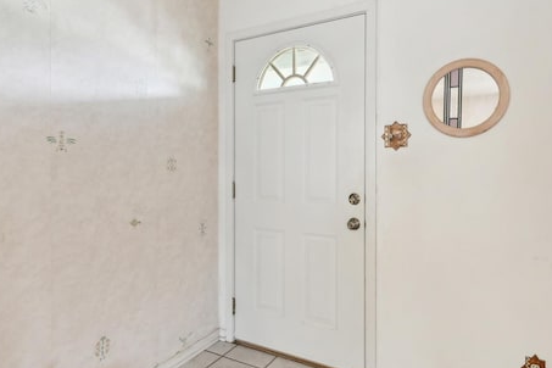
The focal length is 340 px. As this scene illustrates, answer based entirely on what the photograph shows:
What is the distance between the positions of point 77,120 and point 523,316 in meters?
2.24

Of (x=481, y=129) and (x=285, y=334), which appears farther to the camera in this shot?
(x=285, y=334)

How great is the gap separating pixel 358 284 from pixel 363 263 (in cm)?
13

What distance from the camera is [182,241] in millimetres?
2168

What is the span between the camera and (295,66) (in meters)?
2.09

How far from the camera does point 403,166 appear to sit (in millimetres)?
1770

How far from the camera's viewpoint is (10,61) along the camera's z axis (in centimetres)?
138

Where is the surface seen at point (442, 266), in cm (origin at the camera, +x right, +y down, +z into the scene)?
(85, 42, 169)

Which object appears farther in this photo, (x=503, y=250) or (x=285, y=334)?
(x=285, y=334)

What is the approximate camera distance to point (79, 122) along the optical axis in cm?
162

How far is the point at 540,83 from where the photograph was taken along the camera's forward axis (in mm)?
1439

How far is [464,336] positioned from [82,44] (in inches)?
90.9

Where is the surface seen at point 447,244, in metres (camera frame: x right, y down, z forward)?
(0.87, 0.30, 1.68)

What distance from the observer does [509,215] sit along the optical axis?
1532 millimetres

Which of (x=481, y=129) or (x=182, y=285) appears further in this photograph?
(x=182, y=285)

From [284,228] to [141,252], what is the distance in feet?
2.74

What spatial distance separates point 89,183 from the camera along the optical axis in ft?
5.49

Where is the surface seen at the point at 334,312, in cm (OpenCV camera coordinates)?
(35, 75, 202)

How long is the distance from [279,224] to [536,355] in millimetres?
1439

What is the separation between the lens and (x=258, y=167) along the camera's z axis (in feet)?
7.41

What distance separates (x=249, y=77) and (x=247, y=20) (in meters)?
0.39
